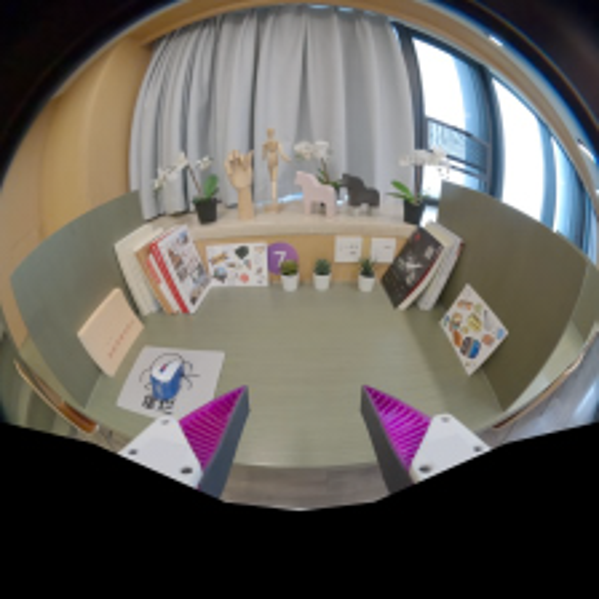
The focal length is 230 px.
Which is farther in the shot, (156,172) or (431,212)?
(431,212)

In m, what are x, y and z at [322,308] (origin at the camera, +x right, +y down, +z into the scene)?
(0.065, 0.029, 0.680)

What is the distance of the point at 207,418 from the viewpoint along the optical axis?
107 millimetres

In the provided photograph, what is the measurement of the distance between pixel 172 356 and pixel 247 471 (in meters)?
0.75

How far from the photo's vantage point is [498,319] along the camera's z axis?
0.39 meters

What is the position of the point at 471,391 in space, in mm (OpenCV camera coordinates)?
(400, 217, 398)

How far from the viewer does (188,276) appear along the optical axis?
2.182 ft

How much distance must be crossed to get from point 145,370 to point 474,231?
3.050 feet

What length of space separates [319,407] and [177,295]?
0.51 meters

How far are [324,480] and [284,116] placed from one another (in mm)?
1651

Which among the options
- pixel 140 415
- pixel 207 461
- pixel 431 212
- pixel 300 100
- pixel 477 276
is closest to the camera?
pixel 207 461

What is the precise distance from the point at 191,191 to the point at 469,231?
3.498 feet

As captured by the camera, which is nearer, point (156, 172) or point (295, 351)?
point (295, 351)

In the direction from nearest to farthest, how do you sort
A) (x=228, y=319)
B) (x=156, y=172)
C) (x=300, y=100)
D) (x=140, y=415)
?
1. (x=140, y=415)
2. (x=228, y=319)
3. (x=300, y=100)
4. (x=156, y=172)

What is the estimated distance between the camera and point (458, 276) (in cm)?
57.4

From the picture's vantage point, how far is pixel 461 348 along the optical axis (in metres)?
0.49

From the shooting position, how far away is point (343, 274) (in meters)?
0.79

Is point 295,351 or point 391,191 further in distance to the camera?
point 391,191

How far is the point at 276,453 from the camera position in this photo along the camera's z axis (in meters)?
0.34

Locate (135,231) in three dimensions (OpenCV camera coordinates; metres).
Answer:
(-0.551, -0.225, 0.612)

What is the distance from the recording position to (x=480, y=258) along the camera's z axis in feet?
1.52

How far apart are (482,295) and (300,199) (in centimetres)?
86.4

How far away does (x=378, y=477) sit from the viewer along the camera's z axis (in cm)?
80.6
